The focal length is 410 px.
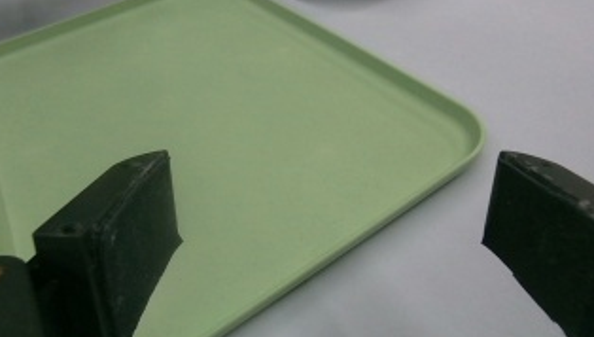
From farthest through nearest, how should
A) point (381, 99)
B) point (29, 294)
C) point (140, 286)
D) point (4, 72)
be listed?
1. point (4, 72)
2. point (381, 99)
3. point (140, 286)
4. point (29, 294)

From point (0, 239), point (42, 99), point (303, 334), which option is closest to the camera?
point (303, 334)

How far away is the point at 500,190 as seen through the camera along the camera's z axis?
3.77 inches

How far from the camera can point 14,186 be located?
0.861 feet

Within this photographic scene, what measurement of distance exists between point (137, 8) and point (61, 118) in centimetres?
17.9

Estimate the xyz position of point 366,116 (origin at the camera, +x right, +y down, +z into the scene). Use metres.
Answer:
(0.045, -0.034, 0.268)

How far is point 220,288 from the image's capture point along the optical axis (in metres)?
0.192

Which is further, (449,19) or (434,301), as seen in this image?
(449,19)

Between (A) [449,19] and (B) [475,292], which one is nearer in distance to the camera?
(B) [475,292]

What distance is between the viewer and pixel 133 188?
3.39 inches

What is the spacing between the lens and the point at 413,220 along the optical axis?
0.210 m

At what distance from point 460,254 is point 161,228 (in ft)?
0.483

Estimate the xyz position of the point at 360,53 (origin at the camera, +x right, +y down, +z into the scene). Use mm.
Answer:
(48, -85, 309)

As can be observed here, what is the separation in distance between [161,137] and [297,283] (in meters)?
0.148

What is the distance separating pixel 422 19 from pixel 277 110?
168mm

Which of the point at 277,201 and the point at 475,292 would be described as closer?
the point at 475,292

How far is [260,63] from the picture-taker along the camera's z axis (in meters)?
0.331

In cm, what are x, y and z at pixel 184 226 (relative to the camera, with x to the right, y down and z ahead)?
(-6.0, 3.1, 22.2)

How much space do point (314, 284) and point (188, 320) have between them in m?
0.060

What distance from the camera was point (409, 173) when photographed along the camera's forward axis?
0.228m

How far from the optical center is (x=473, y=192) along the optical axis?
0.218 meters

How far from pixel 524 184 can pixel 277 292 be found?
0.121m

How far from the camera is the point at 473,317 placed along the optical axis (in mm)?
169
